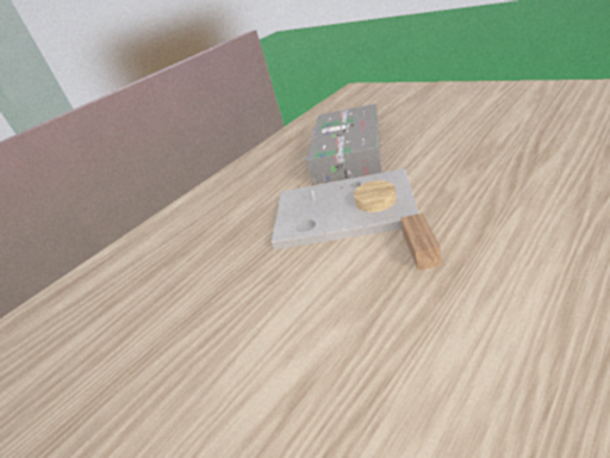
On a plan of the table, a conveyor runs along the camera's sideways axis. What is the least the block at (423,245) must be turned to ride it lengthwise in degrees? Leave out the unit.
87
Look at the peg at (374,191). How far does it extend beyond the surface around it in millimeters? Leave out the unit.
12
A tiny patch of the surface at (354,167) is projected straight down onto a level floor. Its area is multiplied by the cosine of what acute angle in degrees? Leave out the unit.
90
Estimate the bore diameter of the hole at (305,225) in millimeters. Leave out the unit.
23
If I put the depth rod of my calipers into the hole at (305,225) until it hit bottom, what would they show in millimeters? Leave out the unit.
8
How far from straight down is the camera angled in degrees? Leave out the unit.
56
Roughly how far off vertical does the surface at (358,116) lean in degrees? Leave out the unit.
90
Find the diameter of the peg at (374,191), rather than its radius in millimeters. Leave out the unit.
46
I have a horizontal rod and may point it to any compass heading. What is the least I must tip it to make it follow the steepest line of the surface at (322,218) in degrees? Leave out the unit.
1
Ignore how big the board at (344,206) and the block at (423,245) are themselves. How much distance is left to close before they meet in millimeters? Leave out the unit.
9
